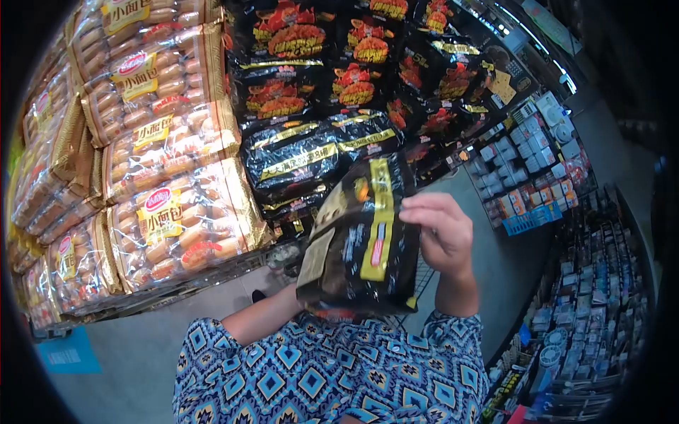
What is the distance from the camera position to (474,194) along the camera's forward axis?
2368mm

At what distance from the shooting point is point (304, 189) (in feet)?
1.838

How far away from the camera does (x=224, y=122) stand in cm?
37.5

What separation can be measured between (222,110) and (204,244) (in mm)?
279

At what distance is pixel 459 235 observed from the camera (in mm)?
209

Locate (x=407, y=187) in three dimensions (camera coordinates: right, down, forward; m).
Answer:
(0.090, -0.031, 0.269)

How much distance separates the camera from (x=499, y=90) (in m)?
0.529

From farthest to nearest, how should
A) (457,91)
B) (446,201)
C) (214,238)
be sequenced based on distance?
(457,91)
(214,238)
(446,201)

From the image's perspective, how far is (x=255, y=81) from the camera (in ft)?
1.131

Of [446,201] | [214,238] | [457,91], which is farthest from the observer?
[457,91]

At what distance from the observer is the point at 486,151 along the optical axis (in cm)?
207.8

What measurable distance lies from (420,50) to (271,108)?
1.260 feet

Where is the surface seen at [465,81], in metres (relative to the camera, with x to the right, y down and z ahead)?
(0.349, -0.354, 0.435)

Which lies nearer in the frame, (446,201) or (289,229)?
(446,201)

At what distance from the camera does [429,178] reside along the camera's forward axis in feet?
3.104

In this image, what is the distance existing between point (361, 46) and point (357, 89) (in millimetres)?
128

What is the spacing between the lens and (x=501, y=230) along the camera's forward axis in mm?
2182

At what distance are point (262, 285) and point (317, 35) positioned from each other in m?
1.398

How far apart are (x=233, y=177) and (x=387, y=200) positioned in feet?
0.976

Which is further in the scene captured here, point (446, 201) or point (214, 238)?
point (214, 238)

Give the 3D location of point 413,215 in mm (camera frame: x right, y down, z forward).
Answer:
(82, 4, 224)

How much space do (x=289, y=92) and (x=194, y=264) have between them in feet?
1.311
